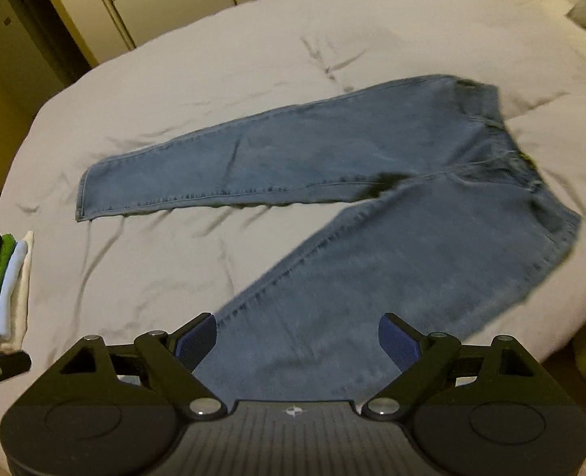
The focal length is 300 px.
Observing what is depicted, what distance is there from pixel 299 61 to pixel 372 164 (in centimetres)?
44.0

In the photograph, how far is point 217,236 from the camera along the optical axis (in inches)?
18.88

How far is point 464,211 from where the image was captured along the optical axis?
1.316ft

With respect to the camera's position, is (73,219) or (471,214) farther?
(73,219)

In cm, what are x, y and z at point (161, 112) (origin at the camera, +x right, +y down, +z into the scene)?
(-33.8, -32.8, 69.3)

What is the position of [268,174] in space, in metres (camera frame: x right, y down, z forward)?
(-0.042, -0.109, 0.519)

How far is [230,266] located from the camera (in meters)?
0.44

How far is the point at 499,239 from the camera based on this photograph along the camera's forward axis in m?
0.37

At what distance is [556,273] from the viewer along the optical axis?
0.33 metres

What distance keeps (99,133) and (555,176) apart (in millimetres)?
1092

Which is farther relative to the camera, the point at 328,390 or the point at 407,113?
the point at 407,113

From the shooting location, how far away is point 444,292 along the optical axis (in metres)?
0.35

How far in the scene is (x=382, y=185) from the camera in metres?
0.44

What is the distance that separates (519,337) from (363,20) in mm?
802

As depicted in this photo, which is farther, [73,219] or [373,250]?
[73,219]

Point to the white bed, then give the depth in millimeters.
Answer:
(257, 49), 780 millimeters

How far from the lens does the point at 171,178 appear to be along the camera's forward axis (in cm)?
55.8

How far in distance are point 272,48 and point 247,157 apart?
45.9 centimetres
